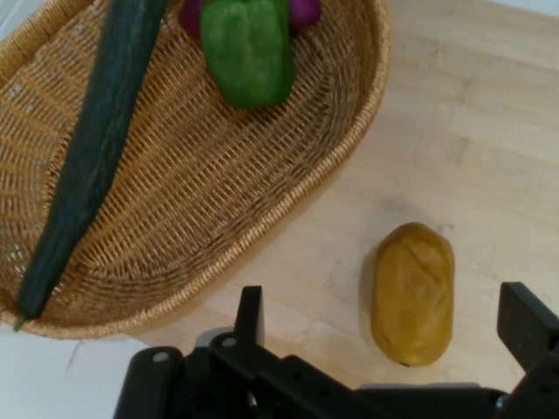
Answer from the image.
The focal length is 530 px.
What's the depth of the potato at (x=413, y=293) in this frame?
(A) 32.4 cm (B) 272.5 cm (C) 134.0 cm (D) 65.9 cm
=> A
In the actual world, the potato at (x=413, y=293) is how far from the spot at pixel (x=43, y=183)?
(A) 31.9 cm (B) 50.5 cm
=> A
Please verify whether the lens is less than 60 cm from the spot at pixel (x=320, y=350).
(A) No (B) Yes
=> B
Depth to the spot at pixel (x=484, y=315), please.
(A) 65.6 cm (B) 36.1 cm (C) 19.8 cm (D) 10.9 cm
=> B
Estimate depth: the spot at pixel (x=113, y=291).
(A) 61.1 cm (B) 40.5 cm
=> B
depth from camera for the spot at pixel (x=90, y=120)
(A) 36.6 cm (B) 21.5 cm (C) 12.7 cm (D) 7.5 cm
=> A
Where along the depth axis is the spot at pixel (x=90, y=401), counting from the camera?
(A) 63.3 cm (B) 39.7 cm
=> B
